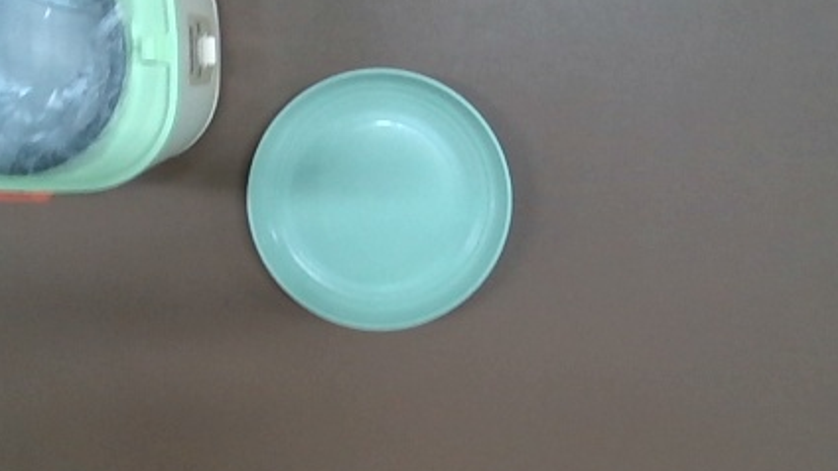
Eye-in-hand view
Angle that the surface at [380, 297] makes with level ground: 23 degrees
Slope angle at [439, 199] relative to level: 3 degrees
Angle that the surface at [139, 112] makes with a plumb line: 64 degrees
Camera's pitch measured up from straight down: 12 degrees
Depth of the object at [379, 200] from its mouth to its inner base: 0.7 inches
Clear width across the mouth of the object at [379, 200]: 7.3 inches
